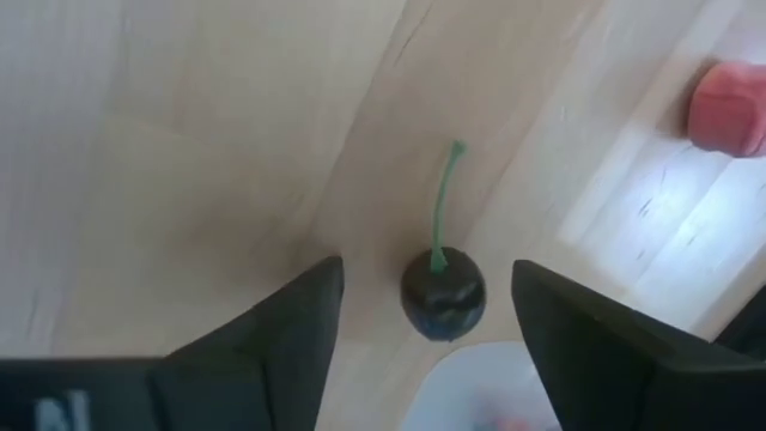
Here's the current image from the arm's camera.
Centering the tool tip on the dark cherry at 442,293 calls for a sideways translation of 5 mm right.
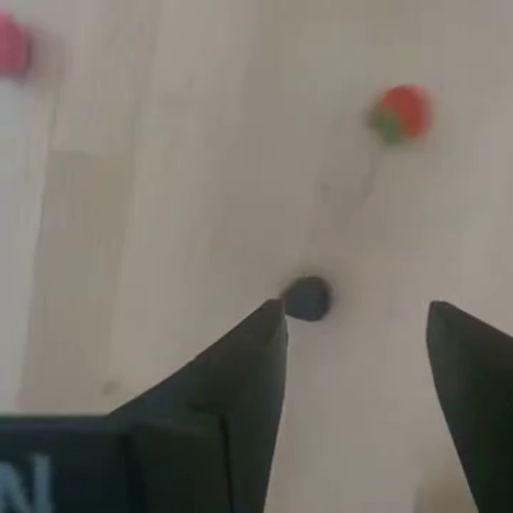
Centering the tool tip on the green cap calls for a sideways translation of 35 mm right.
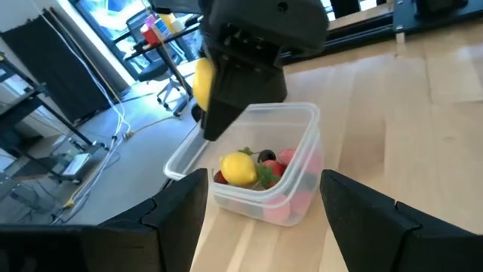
Centering the tool tip on the box at 302,154 calls for a sideways translation of 45 mm right.
